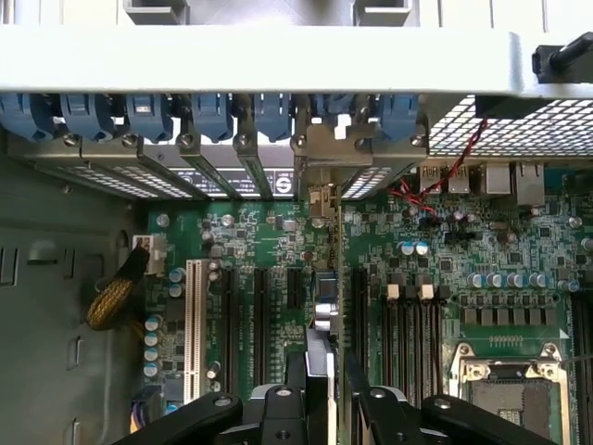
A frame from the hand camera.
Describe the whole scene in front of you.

I'm looking down into an open computer case with a green motherboard covered in slots, capacitors and connectors. A row of blue clips runs along the metal brackets at the top, and a metal-framed processor socket sits at the lower right. My black gripper is at the bottom, by a card standing upright in the middle of the board.

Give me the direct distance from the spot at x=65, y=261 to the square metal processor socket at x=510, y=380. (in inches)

Close to 10.2 in.

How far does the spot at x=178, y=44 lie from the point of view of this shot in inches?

3.4 in or so.

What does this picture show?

It shows the inside of an open computer case, with a green circuit board and my black gripper reaching in from the bottom edge.

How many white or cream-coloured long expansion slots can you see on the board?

There is one, toward the left side of the board.

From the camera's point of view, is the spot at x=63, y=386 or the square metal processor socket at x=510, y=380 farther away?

It would be the square metal processor socket at x=510, y=380.

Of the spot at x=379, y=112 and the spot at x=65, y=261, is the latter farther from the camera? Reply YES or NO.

YES.

